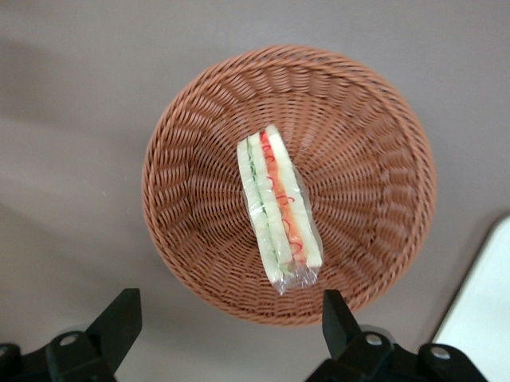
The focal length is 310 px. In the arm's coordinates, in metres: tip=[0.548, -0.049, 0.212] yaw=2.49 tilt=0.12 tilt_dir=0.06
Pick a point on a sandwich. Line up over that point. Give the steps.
Sandwich: at (278, 208)
Going straight down, the gripper lands at: (253, 225)
Offset right in the picture ≈ 0.022 m
Offset up in the picture ≈ 0.014 m
Picture right, in the arm's axes = (cos(yaw), sin(yaw)) = (cos(2.49), sin(2.49)) = (-0.795, 0.606)
Picture up, in the arm's axes = (-sin(yaw), cos(yaw)) = (-0.606, -0.795)
Move = offset right · picture right + offset up · picture up = 0.022 · (-0.795, 0.606) + 0.014 · (-0.606, -0.795) = (-0.026, 0.002) m
Goal = tip + move = (0.548, -0.049) + (-0.026, 0.002) = (0.522, -0.047) m
Length of the move = √((-0.026)² + 0.002²) = 0.026 m
Lined up already (within 0.02 m)? 0.026 ≥ 0.02, so no
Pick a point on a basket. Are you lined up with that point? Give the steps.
Basket: at (362, 155)
Going straight down, the gripper lands at: (253, 225)
Offset right in the picture ≈ 0.110 m
Offset up in the picture ≈ 0.051 m
Picture right, in the arm's axes = (cos(yaw), sin(yaw)) = (cos(2.49), sin(2.49)) = (-0.795, 0.606)
Picture up, in the arm's axes = (-sin(yaw), cos(yaw)) = (-0.606, -0.795)
Move = offset right · picture right + offset up · picture up = 0.110 · (-0.795, 0.606) + 0.051 · (-0.606, -0.795) = (-0.118, 0.026) m
Goal = tip + move = (0.548, -0.049) + (-0.118, 0.026) = (0.430, -0.023) m
Length of the move = √((-0.118)² + 0.026²) = 0.121 m
Lined up (within 0.02 m)? 0.121 ≥ 0.02, so no
